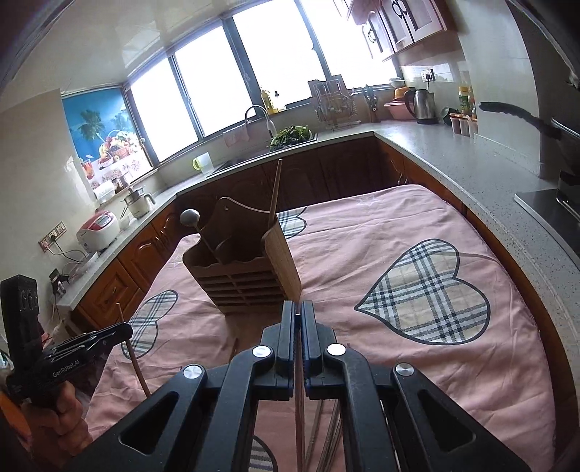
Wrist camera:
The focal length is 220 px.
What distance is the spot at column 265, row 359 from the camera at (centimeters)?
That's 7.5 centimeters.
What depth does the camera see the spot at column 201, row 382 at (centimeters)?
6.1 centimeters, roughly.
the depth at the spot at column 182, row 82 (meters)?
It's 1.542 meters away.
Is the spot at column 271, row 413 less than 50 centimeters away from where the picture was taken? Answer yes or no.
yes
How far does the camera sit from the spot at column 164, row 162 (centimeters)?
Looks like 196.4 centimeters.
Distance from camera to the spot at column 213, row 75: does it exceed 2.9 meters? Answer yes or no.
no
